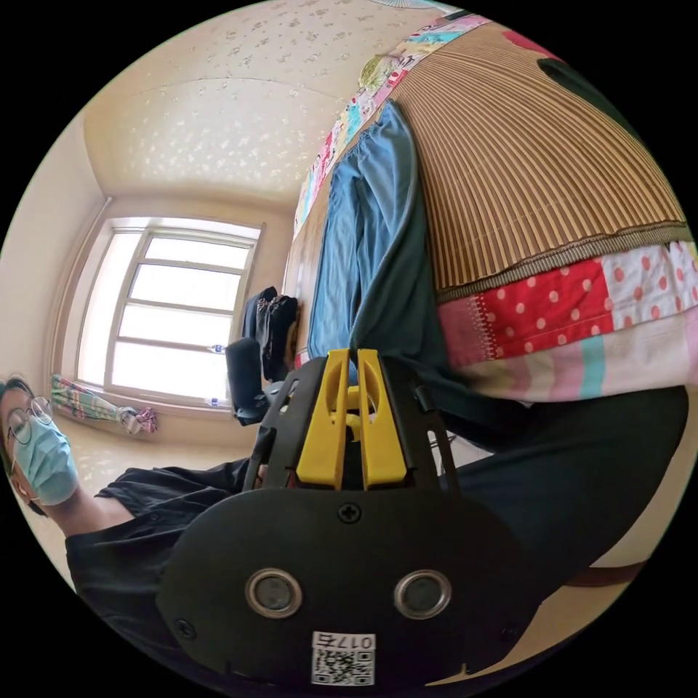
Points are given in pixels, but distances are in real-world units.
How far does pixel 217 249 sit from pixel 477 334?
2553 millimetres

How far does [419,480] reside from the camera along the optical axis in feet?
0.18

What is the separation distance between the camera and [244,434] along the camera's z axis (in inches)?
64.77

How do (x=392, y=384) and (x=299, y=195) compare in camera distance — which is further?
(x=299, y=195)

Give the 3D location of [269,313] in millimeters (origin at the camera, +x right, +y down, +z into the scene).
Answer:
(-330, -176, 775)

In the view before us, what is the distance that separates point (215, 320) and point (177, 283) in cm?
62.1

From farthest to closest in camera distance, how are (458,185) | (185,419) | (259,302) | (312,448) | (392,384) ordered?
(185,419), (259,302), (458,185), (392,384), (312,448)

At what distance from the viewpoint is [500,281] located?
0.462ft

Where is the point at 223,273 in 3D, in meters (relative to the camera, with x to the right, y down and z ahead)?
(-1.347, -0.874, 1.810)

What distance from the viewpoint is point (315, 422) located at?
7.6 cm

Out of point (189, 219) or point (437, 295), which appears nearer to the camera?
point (437, 295)

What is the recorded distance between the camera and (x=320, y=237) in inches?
26.54

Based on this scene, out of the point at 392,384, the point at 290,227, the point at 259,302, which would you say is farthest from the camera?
the point at 290,227

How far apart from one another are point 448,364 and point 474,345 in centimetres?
3.9

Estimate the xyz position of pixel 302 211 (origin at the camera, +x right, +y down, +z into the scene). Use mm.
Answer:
(-352, -1047, 1243)

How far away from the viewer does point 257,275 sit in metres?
1.81

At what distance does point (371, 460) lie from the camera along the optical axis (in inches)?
2.50

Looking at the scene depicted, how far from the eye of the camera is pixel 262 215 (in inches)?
70.39

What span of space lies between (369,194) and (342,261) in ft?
0.56

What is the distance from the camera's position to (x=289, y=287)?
1.17m

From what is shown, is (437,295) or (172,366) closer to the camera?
(437,295)

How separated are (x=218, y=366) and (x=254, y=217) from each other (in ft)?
5.26

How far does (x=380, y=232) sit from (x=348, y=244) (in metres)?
0.13
